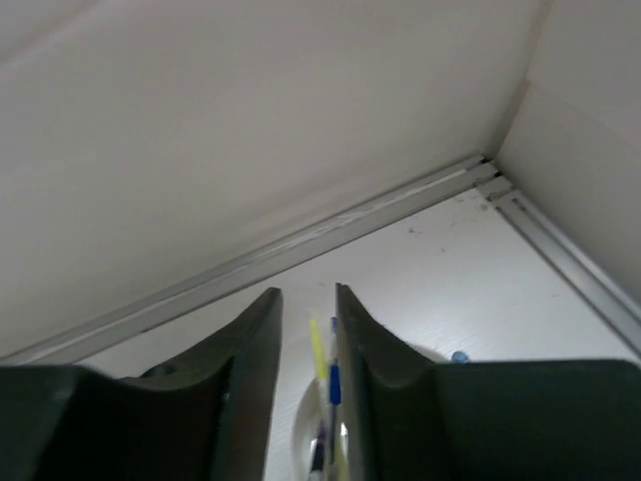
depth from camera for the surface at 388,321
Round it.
17 in
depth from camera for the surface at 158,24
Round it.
10 in
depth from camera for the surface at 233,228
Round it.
18 in
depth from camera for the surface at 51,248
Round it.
14 in
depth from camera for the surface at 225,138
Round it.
14 in
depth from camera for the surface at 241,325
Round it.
4 in
